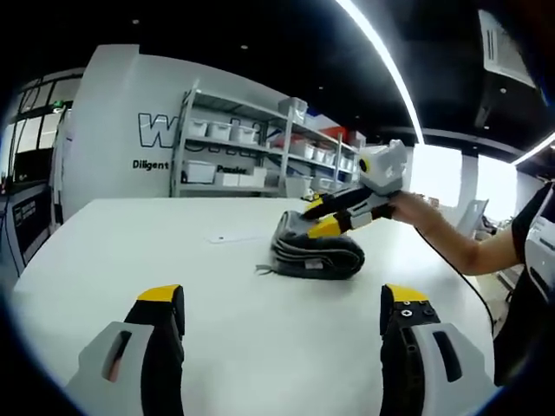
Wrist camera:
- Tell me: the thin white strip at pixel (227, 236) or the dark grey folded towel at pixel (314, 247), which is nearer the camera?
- It's the dark grey folded towel.
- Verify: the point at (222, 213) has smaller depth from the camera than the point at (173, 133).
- yes
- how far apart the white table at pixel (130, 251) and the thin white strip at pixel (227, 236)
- Around 0.245 m, point to point.
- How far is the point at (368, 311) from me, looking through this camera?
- Depth: 0.207 m.
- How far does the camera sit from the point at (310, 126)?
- I'd estimate 3.058 m.
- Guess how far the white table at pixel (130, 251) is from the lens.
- 0.259 m from the camera.
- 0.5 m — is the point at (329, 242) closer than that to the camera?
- yes
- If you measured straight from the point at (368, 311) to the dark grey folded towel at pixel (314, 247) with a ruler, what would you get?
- It's about 0.141 m.
